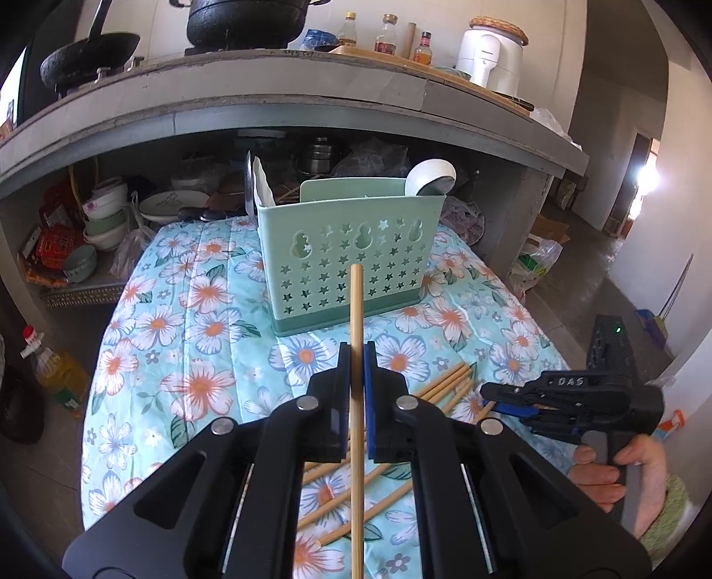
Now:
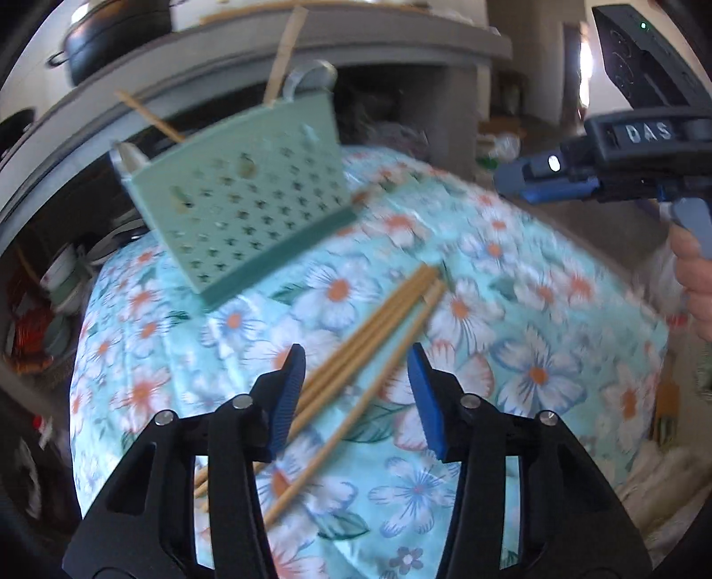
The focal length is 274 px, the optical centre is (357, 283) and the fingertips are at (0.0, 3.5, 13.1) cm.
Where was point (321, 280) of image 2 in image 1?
[387, 350]
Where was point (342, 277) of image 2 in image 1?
[403, 353]
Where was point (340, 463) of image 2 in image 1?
[373, 489]
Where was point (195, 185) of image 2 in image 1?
[317, 238]
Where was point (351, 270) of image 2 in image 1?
[410, 349]
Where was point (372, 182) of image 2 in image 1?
[438, 269]
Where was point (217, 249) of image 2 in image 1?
[310, 292]
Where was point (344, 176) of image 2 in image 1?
[425, 264]
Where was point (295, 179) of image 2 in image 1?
[392, 259]
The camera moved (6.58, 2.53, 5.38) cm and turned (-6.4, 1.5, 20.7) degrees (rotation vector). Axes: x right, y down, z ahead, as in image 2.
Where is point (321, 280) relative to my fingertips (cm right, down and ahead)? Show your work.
In image 1: (387, 350)
Lens distortion: small
Corrected for the turn = (387, 350) rotated by (6.4, -1.5, -20.7) degrees = (395, 306)
Disparity in x = 395 - 321 = 74 px
Pixels from centre = 395 - 357 = 38 px
Depth = (focal length × move right - pixels from centre × move ahead) / disparity = (274 × 6.58 - 38 × 5.38) / 74 = (1802.92 - 204.44) / 74 = 1598.48 / 74 = 21.6 cm
Right of the camera = (x - centre x) × depth / focal length = (321 - 357) × 21.6 / 274 = -2.8 cm
Down from the camera = (y - centre y) × depth / focal length = (280 - 283) × 21.6 / 274 = -0.2 cm
From the fingertips = (right, down, depth) - fingertips = (-2.8, -0.2, 21.6) - (0.0, 3.5, 13.1) = (-2.8, -3.7, 8.5) cm
Would the fingertips close on that exact spot? no
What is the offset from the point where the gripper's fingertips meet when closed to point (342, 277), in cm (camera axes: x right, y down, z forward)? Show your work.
In image 1: (403, 353)
Lens distortion: small
Corrected for the turn = (403, 353) rotated by (6.4, -1.5, -20.7) degrees = (411, 303)
Disparity in x = 411 - 342 = 69 px
Pixels from centre = 411 - 357 = 54 px
Depth = (focal length × move right - pixels from centre × move ahead) / disparity = (274 × 6.58 - 54 × 5.38) / 69 = (1802.92 - 290.52) / 69 = 1512.4 / 69 = 21.9 cm
Right of the camera = (x - centre x) × depth / focal length = (342 - 357) × 21.9 / 274 = -1.2 cm
Down from the camera = (y - centre y) × depth / focal length = (277 - 283) × 21.9 / 274 = -0.5 cm
From the fingertips = (right, down, depth) - fingertips = (-1.2, -0.5, 21.9) - (0.0, 3.5, 13.1) = (-1.2, -4.0, 8.8) cm
Would the fingertips close on that exact spot? no
